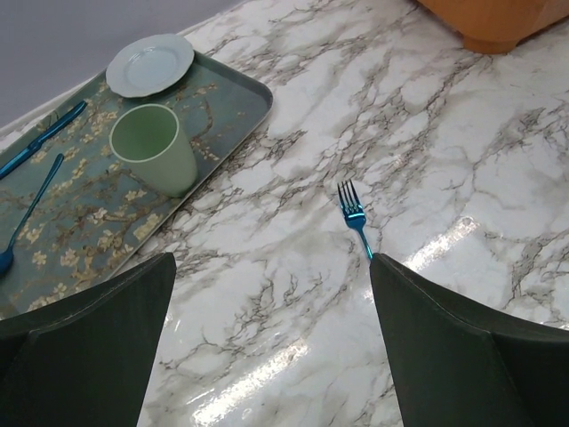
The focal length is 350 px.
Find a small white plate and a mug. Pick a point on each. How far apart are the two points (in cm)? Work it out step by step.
Small white plate: pixel (151, 64), depth ≈ 57.8 cm
Mug: pixel (148, 140), depth ≈ 41.7 cm
Difference across the image ≈ 17.4 cm
Depth difference = 57.8 - 41.7 = 16.1 cm
Total distance = √(difference across the image² + depth difference²) = √(17.4² + 16.1²) = 23.7 cm
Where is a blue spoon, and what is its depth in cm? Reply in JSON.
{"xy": [6, 257], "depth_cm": 44.7}
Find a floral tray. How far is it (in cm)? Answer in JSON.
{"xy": [98, 213], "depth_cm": 46.7}
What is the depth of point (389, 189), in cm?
42.6
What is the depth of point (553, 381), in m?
0.052
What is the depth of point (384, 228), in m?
0.404
